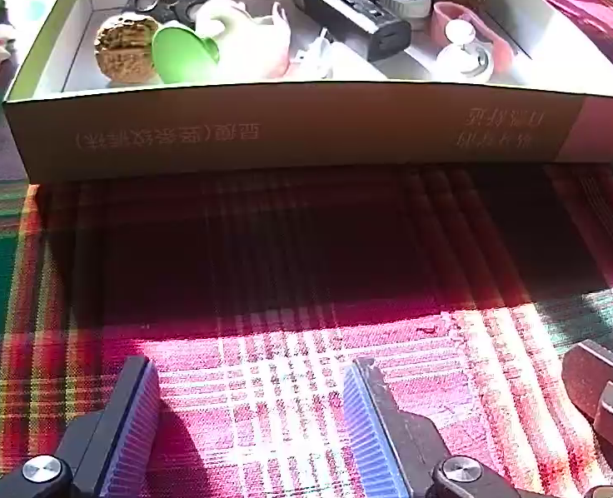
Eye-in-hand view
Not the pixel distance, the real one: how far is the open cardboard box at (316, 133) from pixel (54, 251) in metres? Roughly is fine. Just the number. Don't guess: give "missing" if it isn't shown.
0.09
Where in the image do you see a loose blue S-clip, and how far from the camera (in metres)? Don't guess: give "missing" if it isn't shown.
missing
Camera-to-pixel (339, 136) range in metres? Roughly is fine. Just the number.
0.16
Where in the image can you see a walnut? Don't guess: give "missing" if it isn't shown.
(125, 59)
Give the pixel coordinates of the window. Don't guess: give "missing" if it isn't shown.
missing
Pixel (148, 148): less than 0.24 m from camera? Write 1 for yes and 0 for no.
1
